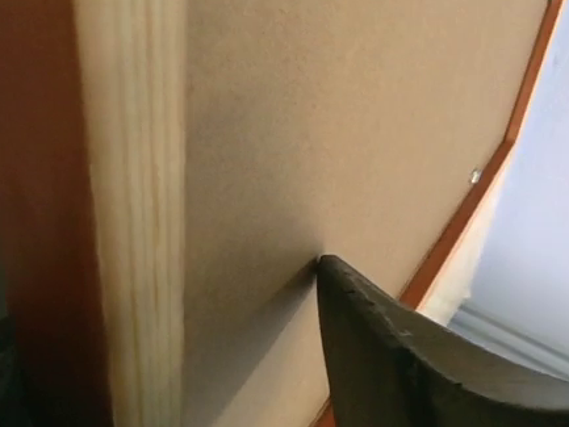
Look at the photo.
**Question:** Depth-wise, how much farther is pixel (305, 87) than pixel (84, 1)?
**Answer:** approximately 6.6 cm

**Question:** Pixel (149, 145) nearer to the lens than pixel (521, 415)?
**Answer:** no

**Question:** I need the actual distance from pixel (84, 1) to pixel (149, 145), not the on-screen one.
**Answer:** approximately 2.2 cm

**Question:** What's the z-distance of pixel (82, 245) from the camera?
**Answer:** approximately 7.2 cm

